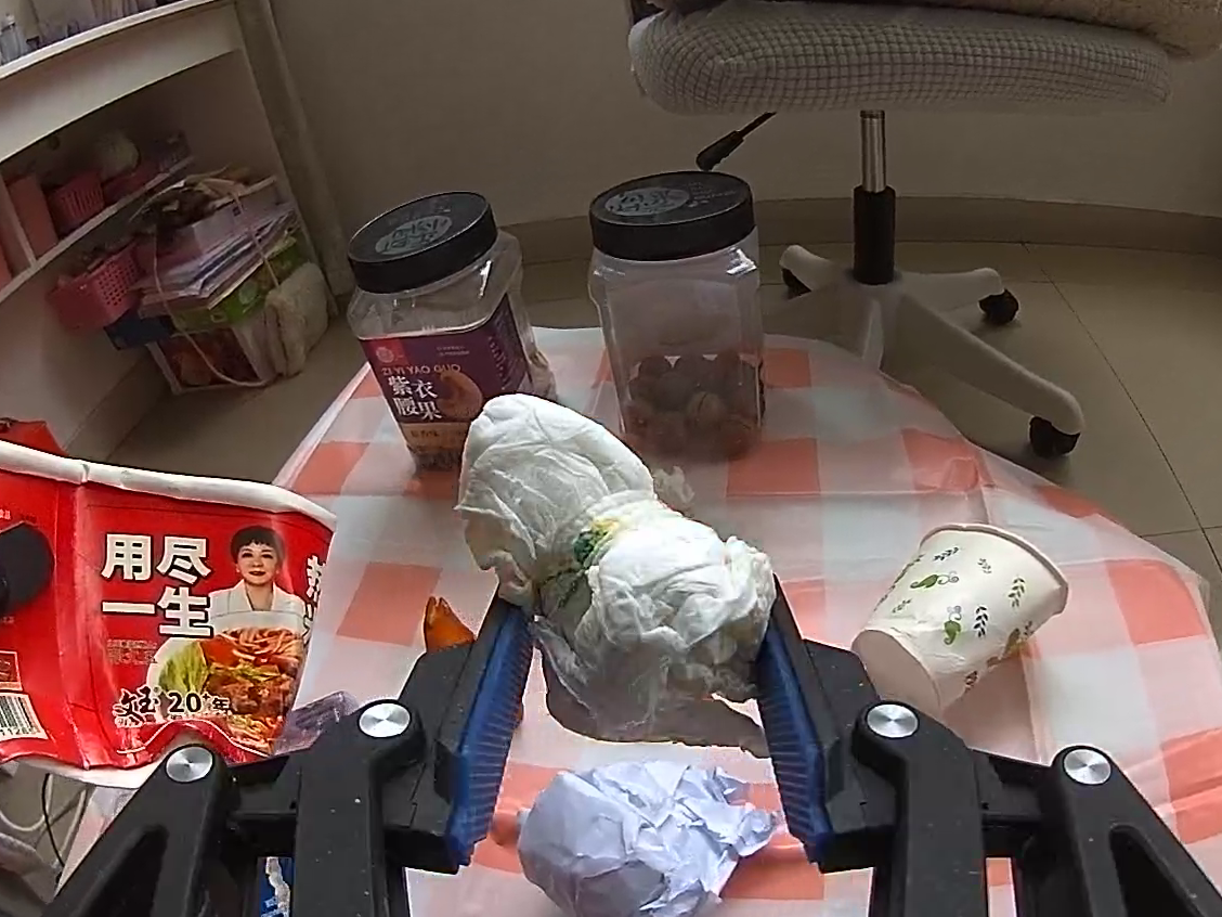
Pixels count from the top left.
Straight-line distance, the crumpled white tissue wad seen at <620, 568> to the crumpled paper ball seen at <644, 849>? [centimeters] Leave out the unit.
14.2
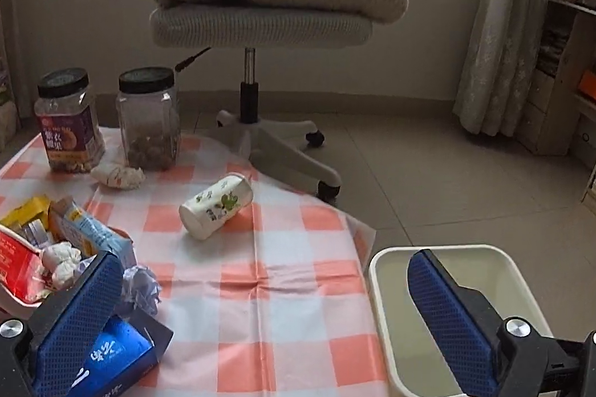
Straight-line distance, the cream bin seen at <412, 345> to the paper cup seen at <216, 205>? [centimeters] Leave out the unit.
39.7
